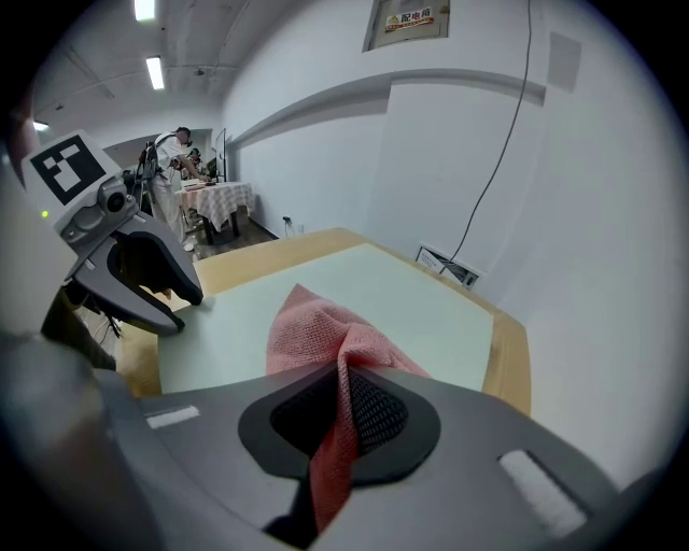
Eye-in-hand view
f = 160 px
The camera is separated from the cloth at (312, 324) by 12.2 cm.
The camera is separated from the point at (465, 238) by 55.9 cm.
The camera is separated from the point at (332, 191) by 110.4 cm.
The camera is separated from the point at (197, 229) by 222.2 cm.
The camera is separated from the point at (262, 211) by 213.3 cm.
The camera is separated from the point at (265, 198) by 192.4 cm.
